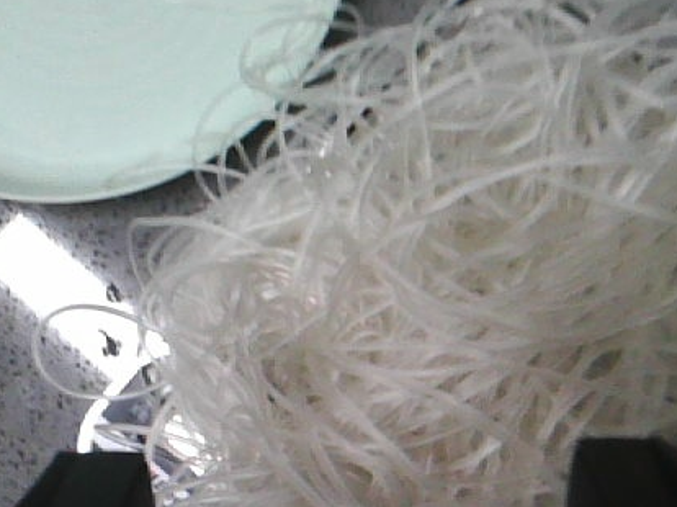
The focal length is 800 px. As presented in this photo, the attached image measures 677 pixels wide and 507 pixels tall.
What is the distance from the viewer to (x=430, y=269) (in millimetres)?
170

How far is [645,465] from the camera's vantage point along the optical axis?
97 millimetres

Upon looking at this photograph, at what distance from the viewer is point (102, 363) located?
0.26m

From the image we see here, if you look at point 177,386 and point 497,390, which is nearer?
point 497,390

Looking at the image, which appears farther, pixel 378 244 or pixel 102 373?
pixel 102 373

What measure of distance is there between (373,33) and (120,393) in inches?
5.60

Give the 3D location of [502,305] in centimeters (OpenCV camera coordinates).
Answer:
(3.4, 1.1, 16.4)

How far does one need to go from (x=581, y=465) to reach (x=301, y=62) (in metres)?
0.18

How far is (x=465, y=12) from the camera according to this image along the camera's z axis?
0.22 m

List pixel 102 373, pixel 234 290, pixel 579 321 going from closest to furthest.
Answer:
pixel 579 321
pixel 234 290
pixel 102 373

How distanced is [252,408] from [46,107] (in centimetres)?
14.7

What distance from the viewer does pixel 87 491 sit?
0.304 ft

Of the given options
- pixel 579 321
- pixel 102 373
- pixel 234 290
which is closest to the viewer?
pixel 579 321

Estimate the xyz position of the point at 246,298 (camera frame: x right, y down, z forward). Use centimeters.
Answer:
(-2.2, 1.1, 19.0)

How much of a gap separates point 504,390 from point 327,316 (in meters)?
0.04

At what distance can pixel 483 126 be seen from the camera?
0.581ft

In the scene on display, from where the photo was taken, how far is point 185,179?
0.876 feet

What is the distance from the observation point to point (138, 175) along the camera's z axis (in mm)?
256

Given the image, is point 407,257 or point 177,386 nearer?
point 407,257

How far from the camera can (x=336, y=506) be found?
0.17 m

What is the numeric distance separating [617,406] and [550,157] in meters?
0.05

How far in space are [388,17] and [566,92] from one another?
0.11m

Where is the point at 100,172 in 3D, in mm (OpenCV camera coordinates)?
(-77, -26, 264)
